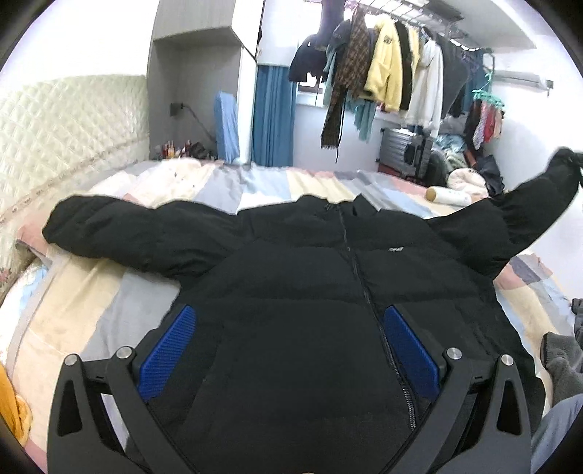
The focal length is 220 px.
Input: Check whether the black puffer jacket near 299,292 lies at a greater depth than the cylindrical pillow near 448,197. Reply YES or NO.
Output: NO.
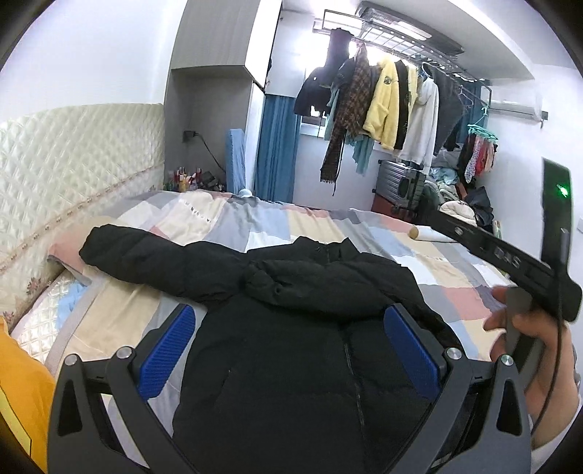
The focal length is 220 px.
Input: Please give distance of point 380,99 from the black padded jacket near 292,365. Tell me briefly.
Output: Close to 1.497 metres.
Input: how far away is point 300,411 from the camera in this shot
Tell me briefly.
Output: I'd say 0.246 metres.
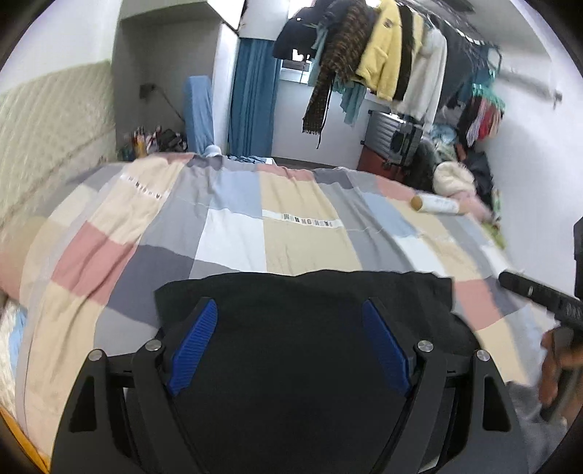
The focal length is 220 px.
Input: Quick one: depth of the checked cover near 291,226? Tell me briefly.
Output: I'd estimate 0.601 metres.
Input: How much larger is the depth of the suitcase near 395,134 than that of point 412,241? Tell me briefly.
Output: 0.953 metres, approximately.
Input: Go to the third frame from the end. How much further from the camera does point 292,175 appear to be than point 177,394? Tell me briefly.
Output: Around 0.682 metres, I think.
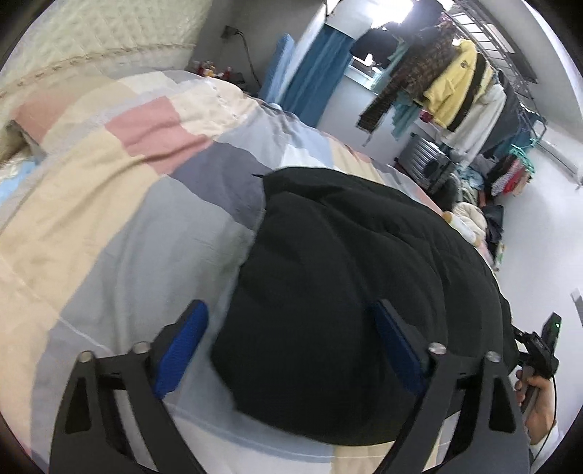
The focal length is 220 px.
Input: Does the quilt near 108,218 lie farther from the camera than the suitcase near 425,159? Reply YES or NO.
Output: NO.
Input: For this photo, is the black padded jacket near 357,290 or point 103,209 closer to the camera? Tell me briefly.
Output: The black padded jacket near 357,290 is nearer the lens.
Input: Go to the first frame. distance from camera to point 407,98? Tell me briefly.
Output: About 0.990 metres from the camera.
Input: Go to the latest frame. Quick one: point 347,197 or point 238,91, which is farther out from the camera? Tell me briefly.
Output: Point 238,91, I'd say.
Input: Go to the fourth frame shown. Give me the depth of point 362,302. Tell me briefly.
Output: 0.119 metres or so.
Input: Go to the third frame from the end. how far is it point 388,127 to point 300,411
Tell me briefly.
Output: Straight line: 1.511 metres.
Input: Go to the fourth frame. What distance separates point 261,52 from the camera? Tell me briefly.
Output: Maybe 0.944 metres.
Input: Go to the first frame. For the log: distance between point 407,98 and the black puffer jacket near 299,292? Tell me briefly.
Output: ~1.330 metres
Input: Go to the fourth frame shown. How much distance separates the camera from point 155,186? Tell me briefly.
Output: 0.263 metres from the camera.
